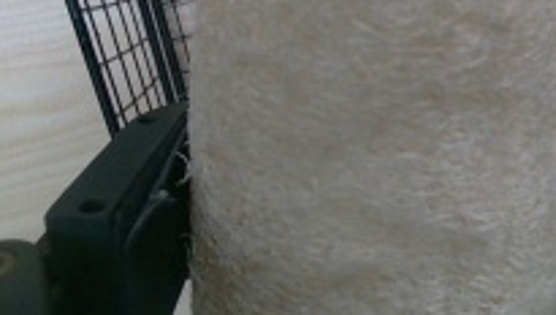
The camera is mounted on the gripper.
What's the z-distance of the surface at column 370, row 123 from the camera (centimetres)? Around 7.0 cm.
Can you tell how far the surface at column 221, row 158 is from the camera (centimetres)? It's roughly 7.7 cm from the lens.
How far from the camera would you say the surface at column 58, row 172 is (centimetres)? I'd estimate 23.1 cm.
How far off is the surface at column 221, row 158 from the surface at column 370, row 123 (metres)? Close to 0.020 m.
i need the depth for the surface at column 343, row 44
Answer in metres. That's 0.068 m.
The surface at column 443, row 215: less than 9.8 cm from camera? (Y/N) Y.
